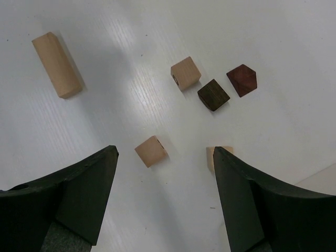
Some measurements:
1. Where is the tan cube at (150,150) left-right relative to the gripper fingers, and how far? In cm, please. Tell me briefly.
Approximately 2.2 cm left.
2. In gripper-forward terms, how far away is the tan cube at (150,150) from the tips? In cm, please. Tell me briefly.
It's 6.3 cm.
